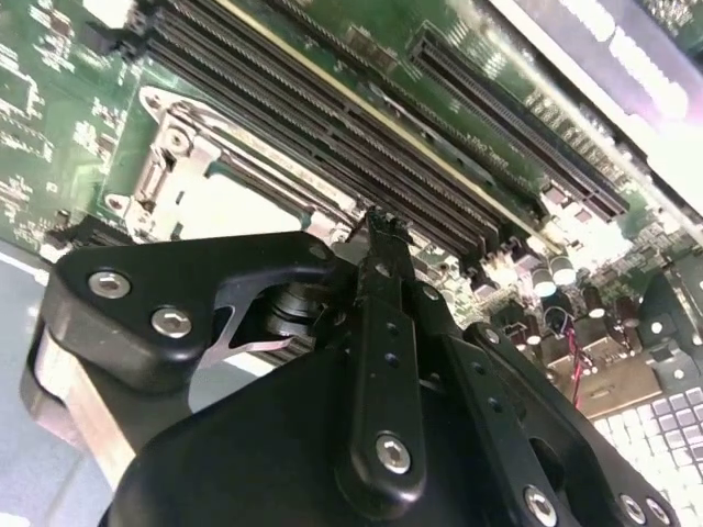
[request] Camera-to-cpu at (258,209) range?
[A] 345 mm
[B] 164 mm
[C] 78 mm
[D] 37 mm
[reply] [B] 164 mm
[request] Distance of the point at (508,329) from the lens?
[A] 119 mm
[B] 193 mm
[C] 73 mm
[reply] [B] 193 mm
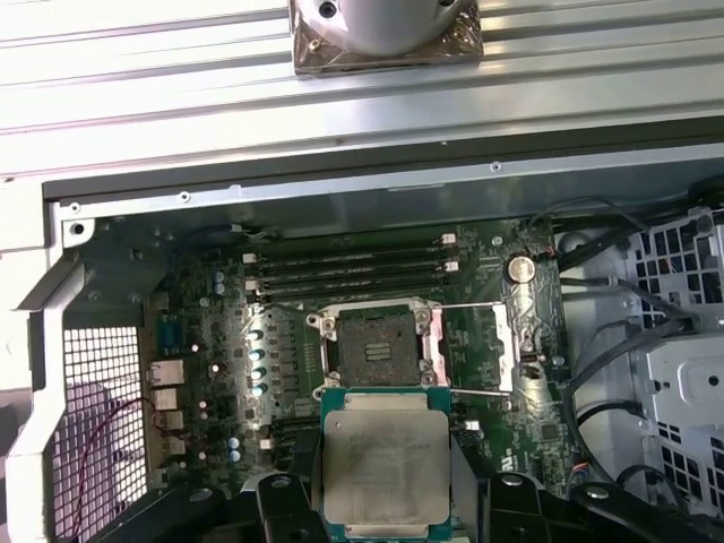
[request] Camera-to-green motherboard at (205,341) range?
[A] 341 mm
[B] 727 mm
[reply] [A] 341 mm
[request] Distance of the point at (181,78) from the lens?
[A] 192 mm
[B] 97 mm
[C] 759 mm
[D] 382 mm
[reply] [D] 382 mm
